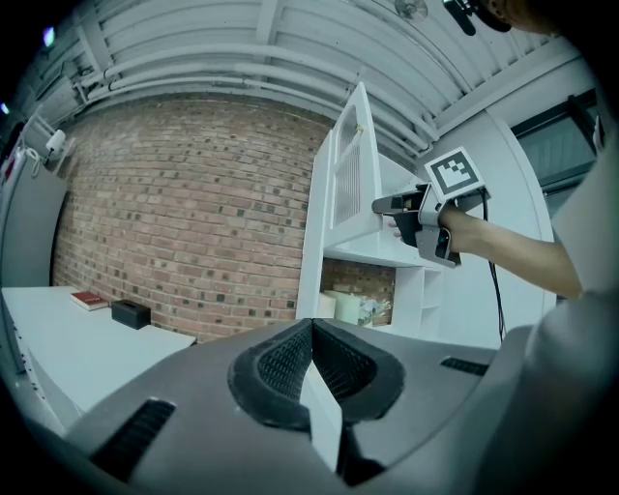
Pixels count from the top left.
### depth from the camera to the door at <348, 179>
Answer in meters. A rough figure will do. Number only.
0.44

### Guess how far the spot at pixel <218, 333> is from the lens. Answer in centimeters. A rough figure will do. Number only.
63

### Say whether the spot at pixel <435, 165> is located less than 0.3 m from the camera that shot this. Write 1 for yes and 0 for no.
1

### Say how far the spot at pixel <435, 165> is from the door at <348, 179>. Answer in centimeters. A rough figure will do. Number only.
31

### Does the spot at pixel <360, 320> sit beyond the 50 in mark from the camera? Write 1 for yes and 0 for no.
0

